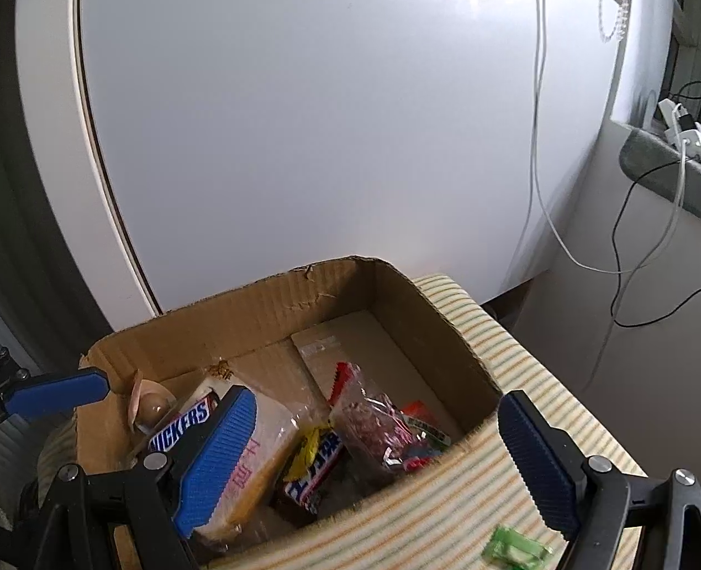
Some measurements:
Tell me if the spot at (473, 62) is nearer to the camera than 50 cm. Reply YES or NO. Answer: YES.
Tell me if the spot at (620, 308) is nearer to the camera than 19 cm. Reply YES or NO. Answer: NO.
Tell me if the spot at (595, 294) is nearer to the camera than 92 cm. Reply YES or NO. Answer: YES.
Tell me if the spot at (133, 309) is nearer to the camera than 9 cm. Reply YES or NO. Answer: NO.
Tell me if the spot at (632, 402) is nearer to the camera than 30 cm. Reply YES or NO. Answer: NO.
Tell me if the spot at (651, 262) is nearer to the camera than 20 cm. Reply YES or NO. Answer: NO.
